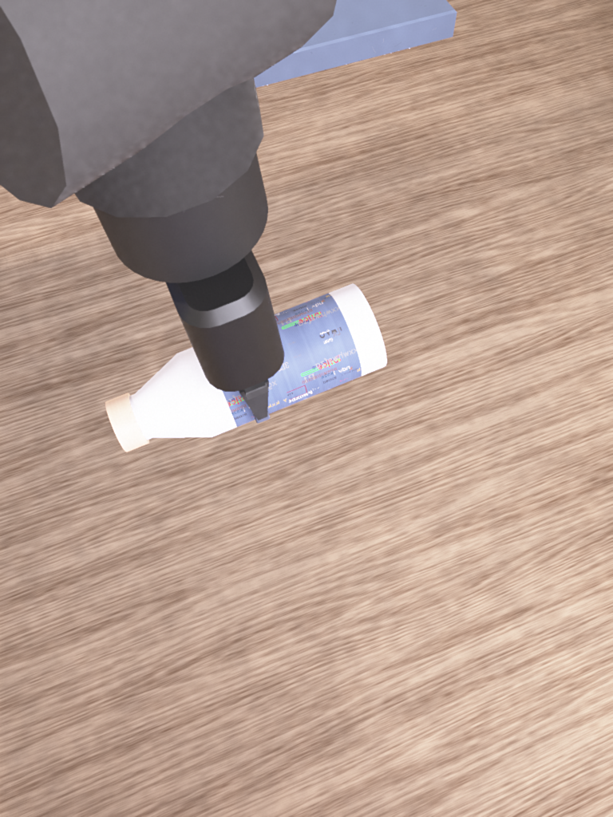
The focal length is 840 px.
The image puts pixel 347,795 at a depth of 111 cm.
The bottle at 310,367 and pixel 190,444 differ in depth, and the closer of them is the bottle at 310,367.
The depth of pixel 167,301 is 156 cm.
